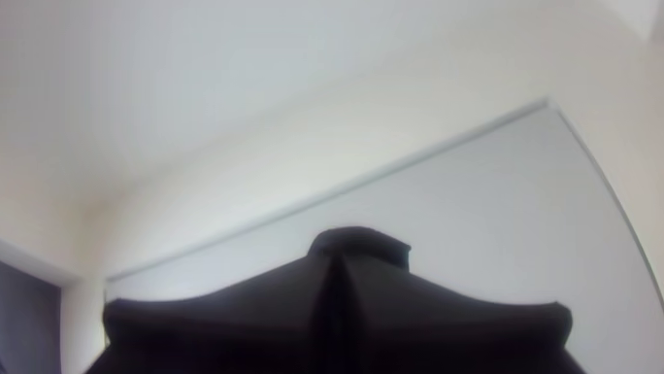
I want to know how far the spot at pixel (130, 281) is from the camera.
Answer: around 105.6 cm
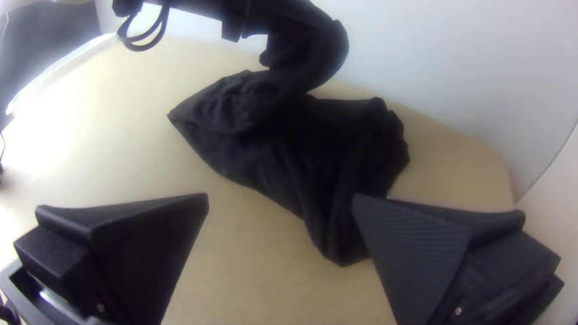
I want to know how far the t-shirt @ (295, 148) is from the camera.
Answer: around 26.4 cm
